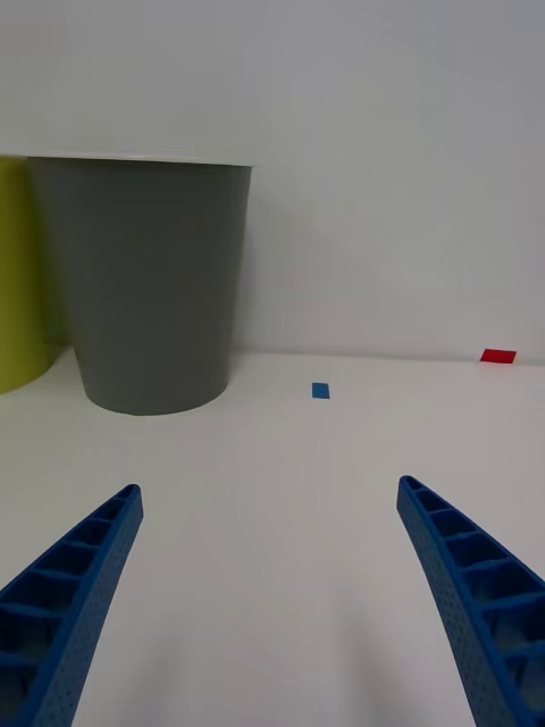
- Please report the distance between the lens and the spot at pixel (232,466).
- 0.366 m
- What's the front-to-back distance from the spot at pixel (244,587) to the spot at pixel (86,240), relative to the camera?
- 0.097 m
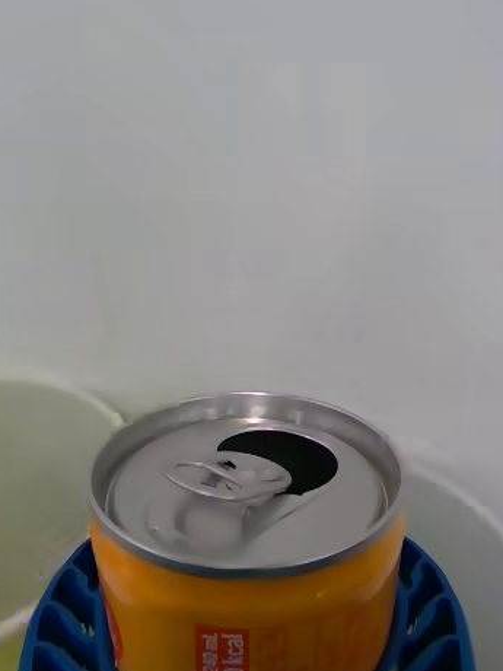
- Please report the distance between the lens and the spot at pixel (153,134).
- 0.285 m
